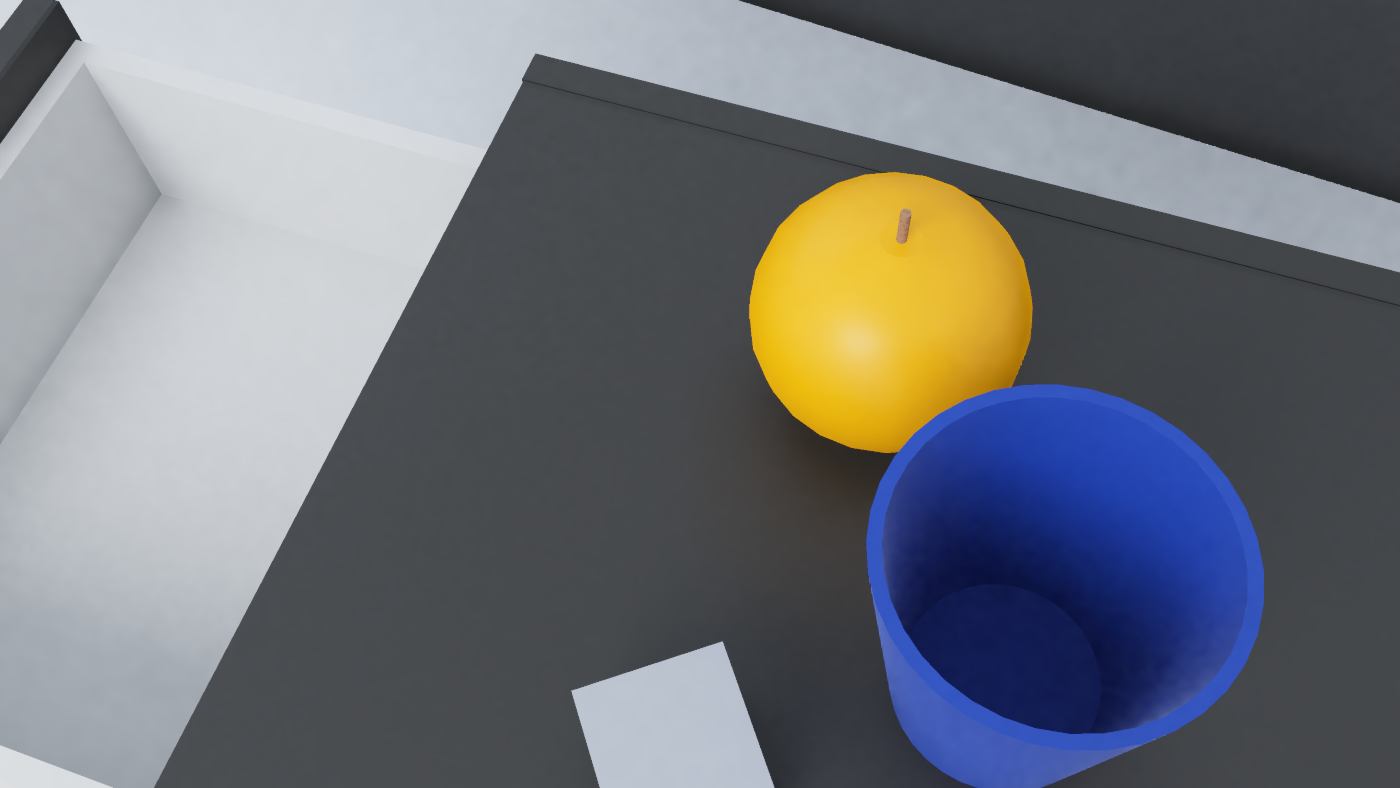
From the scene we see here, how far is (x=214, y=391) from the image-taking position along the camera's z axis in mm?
505

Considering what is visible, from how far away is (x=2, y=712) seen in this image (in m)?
0.451

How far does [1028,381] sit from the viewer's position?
0.380 m

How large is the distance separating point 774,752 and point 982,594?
0.208 ft

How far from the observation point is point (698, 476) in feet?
1.213

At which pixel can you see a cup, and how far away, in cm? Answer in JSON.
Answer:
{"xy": [1056, 583], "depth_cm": 34.0}

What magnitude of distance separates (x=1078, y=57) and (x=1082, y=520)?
1.885 ft

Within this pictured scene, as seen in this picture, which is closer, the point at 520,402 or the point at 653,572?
the point at 653,572

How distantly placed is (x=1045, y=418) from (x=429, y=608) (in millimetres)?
158

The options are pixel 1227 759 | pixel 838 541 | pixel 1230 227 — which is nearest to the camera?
pixel 1227 759

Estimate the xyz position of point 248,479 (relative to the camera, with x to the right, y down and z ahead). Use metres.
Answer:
(-0.154, 0.029, 0.488)

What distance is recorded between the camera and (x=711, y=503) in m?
0.366

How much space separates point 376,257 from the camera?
531 millimetres

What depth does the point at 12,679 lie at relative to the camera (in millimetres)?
456

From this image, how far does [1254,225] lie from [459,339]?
1.842ft

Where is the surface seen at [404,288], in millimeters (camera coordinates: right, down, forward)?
(-108, -38, 524)

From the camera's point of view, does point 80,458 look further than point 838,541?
Yes

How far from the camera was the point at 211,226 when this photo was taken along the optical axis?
53.9cm
